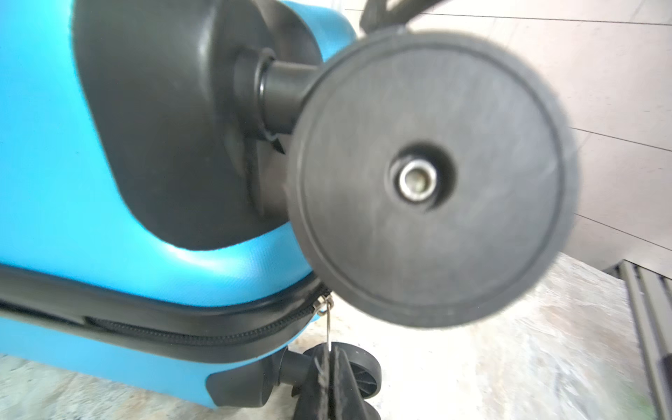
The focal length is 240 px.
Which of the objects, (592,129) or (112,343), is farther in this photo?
(592,129)

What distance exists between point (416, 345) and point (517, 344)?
0.397 feet

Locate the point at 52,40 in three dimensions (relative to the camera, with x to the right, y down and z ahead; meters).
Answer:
(-0.062, -0.039, 0.054)

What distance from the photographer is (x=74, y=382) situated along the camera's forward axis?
17.6cm

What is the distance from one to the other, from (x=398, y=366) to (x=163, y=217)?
224 millimetres

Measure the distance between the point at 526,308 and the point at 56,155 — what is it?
421 millimetres

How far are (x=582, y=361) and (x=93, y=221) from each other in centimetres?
41.4

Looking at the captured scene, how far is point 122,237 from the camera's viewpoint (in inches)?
2.92

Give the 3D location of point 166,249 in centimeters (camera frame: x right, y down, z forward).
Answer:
(-5.1, 0.9, 7.6)

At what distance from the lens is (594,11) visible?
35.9 centimetres

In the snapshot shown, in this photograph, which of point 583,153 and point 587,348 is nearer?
point 587,348

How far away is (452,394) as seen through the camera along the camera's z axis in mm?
206

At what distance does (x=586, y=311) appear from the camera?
0.307 m

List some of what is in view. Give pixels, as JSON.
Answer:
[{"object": "large black wheel", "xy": [429, 178]}]

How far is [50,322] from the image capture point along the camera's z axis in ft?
0.313

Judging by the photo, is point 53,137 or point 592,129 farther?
point 592,129

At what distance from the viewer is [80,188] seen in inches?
2.68

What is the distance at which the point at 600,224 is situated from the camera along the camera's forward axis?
16.44 inches
